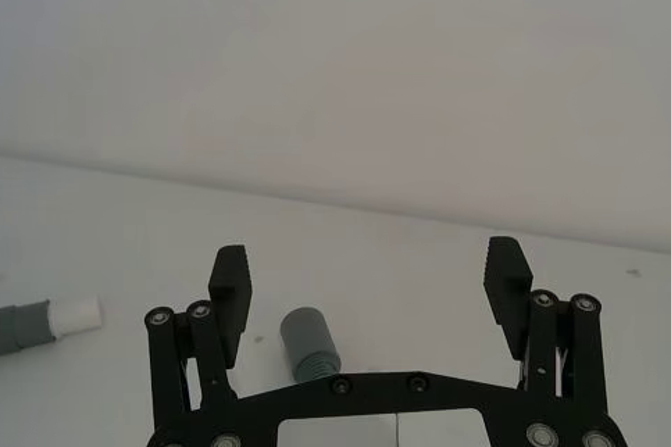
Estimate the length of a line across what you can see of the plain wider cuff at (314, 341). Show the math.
Actual size ≈ 2.5 cm
Edges: (285, 350), (331, 337)
Apparent size = √((331 - 285)² + (350 - 337)²) = 48 px
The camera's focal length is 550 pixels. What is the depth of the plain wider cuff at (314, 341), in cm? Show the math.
Distance = focal length × actual size / apparent size = 550 × 2.5 / 48 = 28.6 cm
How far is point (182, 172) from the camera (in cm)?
48.9
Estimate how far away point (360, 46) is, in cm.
39.4
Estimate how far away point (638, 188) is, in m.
0.41
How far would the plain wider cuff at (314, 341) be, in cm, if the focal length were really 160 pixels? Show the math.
Distance = focal length × actual size / apparent size = 160 × 2.5 / 48 = 8.3 cm
